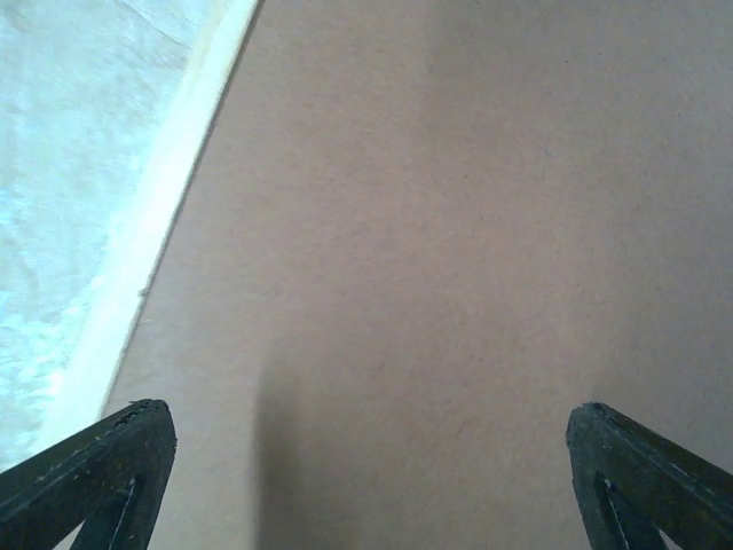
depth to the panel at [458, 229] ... 145 millimetres
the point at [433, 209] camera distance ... 146 millimetres
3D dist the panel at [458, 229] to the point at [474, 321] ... 30 millimetres
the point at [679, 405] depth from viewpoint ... 134 millimetres
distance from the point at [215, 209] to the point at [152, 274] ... 29 millimetres
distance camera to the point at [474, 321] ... 140 millimetres
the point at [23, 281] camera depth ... 150 millimetres
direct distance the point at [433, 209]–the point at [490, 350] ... 48 millimetres
